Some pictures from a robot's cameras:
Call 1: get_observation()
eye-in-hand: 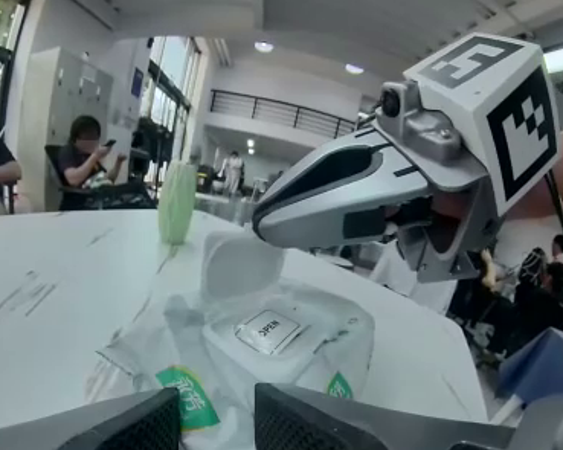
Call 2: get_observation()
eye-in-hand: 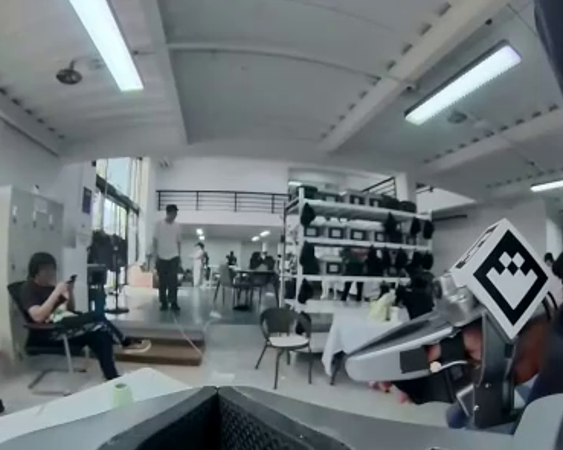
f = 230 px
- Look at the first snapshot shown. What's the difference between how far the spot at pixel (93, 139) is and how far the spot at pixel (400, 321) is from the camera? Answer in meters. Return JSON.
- {"value_m": 1.16}
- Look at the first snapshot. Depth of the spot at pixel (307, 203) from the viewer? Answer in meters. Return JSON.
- {"value_m": 0.14}
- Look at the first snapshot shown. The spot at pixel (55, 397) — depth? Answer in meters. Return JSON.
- {"value_m": 0.06}
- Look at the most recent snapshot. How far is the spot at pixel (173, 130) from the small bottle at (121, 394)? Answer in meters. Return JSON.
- {"value_m": 3.17}
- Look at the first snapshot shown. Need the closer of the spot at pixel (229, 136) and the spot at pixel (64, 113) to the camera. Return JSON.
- {"value": "spot at pixel (64, 113)"}
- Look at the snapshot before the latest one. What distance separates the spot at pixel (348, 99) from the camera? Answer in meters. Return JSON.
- {"value_m": 5.99}
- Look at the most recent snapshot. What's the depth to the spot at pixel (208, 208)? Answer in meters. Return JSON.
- {"value_m": 5.08}
